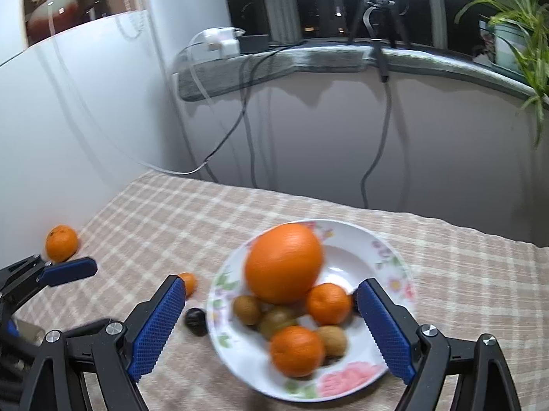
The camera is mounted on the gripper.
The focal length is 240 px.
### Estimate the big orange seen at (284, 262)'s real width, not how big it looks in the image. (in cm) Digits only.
6.0

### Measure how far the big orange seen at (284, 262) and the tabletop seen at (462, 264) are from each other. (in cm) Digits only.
21.2

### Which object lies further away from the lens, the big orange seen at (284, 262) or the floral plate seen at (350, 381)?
big orange

